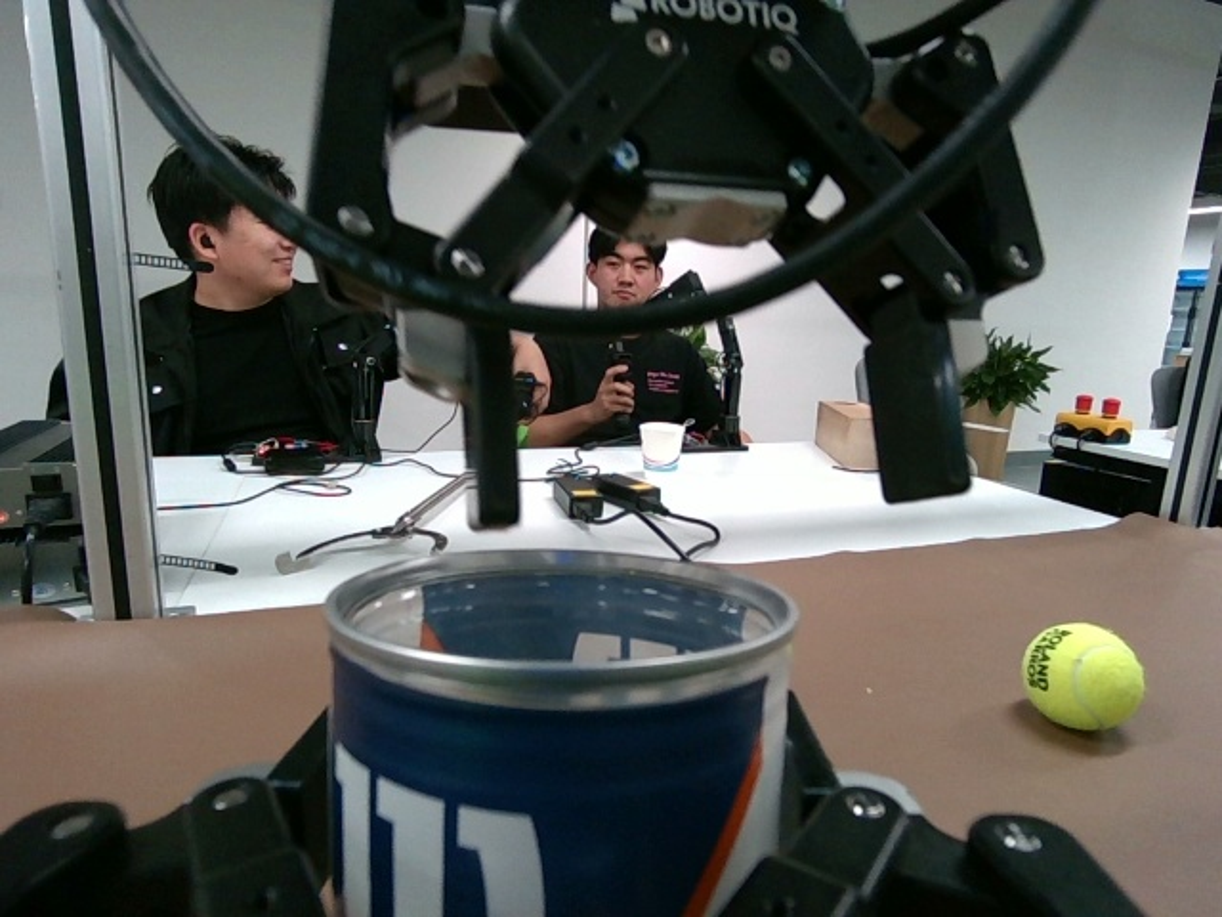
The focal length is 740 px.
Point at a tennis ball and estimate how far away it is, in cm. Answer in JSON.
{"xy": [1083, 677], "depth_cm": 45.4}
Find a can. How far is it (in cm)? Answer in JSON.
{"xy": [558, 721], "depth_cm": 8.8}
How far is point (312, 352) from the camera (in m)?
1.48
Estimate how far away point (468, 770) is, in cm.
8.9
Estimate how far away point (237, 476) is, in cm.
108.7
